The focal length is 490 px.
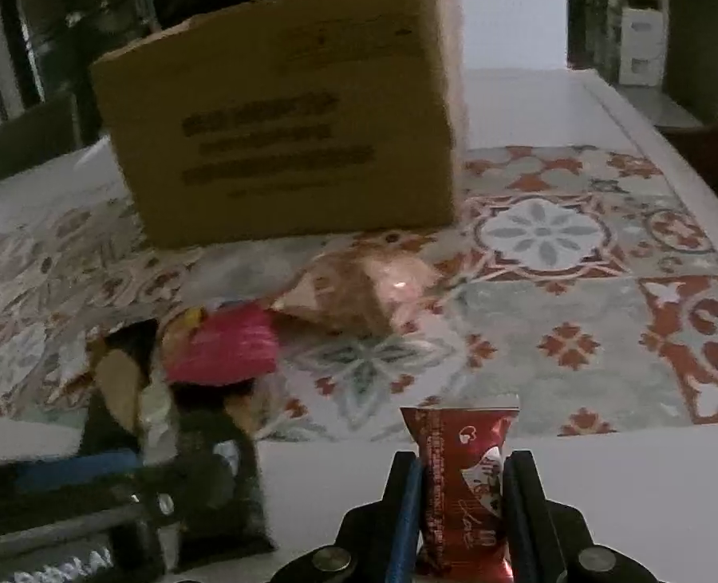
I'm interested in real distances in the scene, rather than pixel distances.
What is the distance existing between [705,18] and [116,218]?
311.0 cm

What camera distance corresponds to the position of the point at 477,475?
0.365ft

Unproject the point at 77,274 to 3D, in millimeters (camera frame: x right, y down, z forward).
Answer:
(-241, -19, 369)

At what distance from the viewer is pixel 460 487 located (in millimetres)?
110

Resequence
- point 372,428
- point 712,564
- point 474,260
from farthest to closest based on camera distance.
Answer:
point 474,260 → point 372,428 → point 712,564

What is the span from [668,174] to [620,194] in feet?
0.193

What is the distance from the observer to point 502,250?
27.1 cm

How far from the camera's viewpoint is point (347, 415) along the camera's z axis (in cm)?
20.1

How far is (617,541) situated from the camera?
131mm

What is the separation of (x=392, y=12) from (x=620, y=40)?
11.464ft

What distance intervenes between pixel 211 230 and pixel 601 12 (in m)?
3.843

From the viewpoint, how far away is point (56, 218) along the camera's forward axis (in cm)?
50.9

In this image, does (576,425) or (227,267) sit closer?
(576,425)

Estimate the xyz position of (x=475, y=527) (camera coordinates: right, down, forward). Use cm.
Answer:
(2.5, 5.5, 10.3)

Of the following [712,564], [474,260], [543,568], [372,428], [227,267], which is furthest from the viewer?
[227,267]

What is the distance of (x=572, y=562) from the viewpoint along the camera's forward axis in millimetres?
69

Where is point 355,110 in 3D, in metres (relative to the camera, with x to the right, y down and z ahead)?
(-0.005, -0.099, 0.259)

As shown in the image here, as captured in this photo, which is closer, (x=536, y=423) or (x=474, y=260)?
(x=536, y=423)

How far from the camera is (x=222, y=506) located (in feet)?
0.490

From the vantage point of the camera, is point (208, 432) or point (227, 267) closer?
point (208, 432)

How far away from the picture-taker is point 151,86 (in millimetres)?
269

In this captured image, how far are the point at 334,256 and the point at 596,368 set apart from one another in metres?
0.130

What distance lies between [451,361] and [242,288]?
14.0cm
